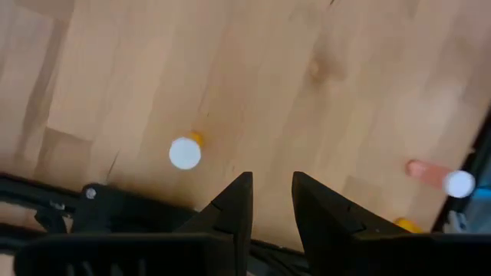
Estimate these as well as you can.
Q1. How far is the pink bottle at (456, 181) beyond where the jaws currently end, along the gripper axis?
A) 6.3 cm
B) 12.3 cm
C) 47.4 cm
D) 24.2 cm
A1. B) 12.3 cm

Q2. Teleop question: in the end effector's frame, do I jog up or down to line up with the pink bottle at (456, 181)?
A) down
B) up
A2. A) down

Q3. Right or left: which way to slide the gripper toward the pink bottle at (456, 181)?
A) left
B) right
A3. B) right

